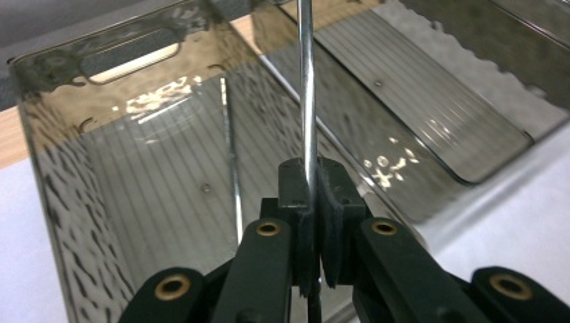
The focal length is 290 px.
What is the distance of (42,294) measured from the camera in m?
0.198

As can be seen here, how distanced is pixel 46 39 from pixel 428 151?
180.7 cm

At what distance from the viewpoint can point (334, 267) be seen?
80 millimetres

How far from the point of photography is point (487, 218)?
0.225 m

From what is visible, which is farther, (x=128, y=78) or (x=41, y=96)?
(x=128, y=78)

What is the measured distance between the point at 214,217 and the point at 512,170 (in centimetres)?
25.1

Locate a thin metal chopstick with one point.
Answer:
(308, 86)

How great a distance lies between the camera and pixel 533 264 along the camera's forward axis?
0.684 ft

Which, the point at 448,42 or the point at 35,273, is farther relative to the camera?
the point at 448,42

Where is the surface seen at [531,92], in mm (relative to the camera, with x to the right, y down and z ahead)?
(206, -58, 242)

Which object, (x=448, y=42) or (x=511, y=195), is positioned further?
(x=448, y=42)

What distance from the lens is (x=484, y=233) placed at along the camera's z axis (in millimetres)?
219

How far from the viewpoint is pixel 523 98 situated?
0.249 meters

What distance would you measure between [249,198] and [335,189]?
0.504ft

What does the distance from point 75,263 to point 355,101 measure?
19.1cm

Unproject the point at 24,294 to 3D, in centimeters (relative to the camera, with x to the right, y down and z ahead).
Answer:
(-17.8, 9.0, 19.8)

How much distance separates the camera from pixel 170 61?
0.278 meters

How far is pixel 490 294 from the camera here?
0.054m
